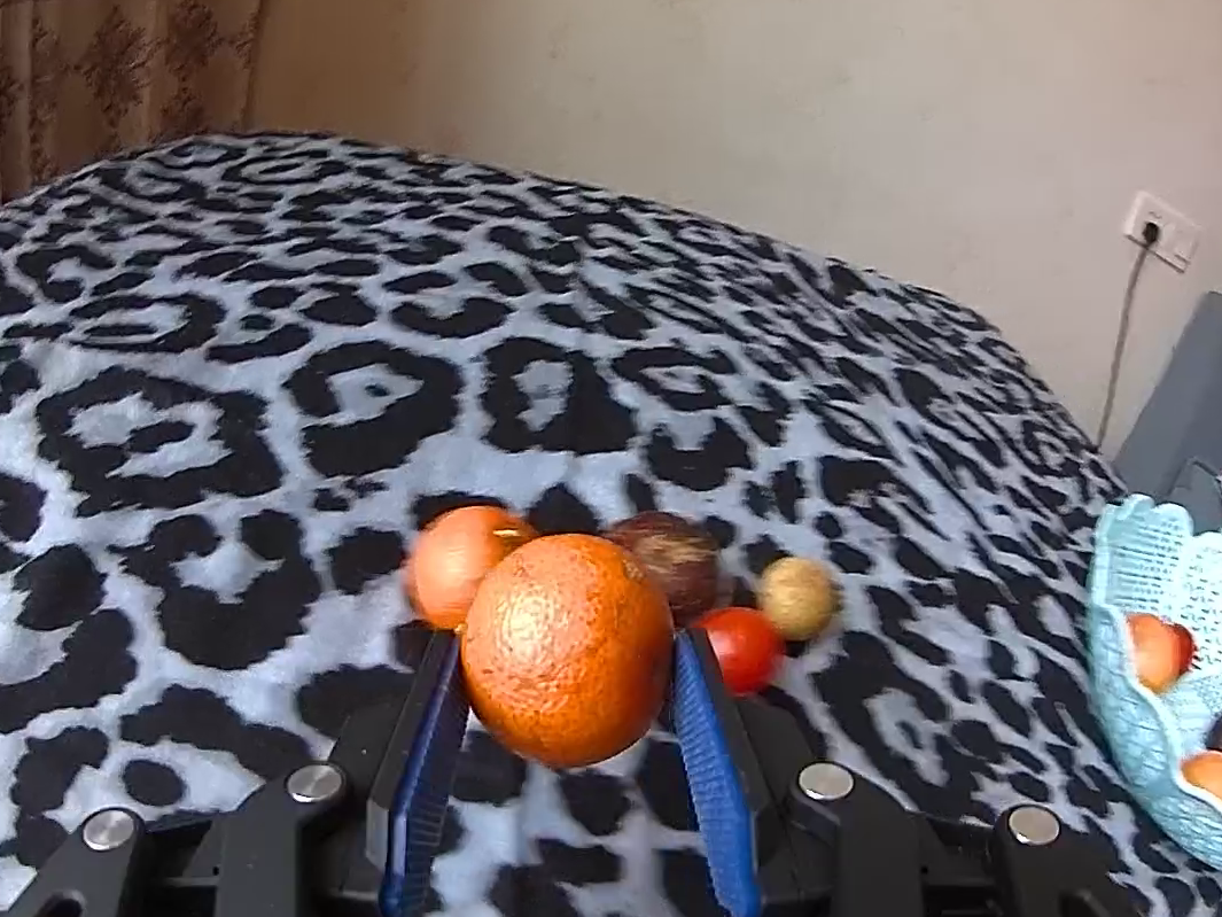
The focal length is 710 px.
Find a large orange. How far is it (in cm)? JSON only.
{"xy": [567, 634], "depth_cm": 10.5}
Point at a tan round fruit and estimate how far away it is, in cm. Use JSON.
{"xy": [796, 592], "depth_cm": 21.8}
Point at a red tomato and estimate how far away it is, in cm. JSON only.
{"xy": [746, 644], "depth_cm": 19.4}
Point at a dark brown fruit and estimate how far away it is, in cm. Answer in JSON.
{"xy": [676, 551], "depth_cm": 21.6}
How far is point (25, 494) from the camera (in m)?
0.183
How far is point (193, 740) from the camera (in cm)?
14.8
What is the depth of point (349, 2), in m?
0.864
